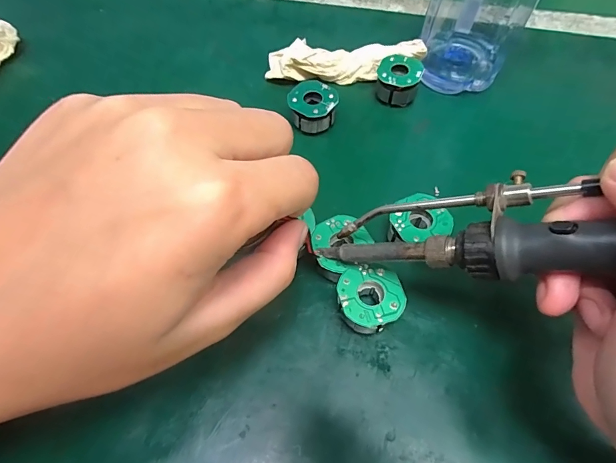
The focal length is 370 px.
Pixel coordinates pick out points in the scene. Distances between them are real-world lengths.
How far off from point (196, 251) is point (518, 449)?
0.165 meters

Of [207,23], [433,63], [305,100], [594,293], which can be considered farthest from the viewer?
[207,23]

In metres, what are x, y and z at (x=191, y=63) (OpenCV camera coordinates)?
(-0.091, -0.131, 0.293)

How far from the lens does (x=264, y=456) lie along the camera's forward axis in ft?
0.530

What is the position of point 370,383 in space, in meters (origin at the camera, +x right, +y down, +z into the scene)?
(0.029, 0.072, 0.176)

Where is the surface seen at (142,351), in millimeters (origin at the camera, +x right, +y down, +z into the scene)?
(-42, 30, 95)

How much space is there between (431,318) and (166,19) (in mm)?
320

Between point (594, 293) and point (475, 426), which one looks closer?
point (594, 293)

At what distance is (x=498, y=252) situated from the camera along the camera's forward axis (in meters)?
0.123

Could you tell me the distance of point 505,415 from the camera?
0.169 metres

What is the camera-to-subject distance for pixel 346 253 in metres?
0.172

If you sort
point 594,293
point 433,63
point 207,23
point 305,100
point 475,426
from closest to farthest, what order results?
point 594,293 < point 475,426 < point 305,100 < point 433,63 < point 207,23

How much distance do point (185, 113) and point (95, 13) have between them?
0.323 metres

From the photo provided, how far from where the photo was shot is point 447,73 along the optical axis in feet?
0.920

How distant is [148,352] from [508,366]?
0.535ft

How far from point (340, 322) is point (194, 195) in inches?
4.92

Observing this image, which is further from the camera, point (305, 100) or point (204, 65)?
point (204, 65)

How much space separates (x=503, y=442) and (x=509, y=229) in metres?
0.103

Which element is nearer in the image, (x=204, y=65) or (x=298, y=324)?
(x=298, y=324)

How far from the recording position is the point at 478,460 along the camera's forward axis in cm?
16.0

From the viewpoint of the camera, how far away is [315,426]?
166mm

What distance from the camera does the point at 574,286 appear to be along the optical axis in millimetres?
124

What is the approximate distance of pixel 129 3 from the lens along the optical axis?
1.100ft
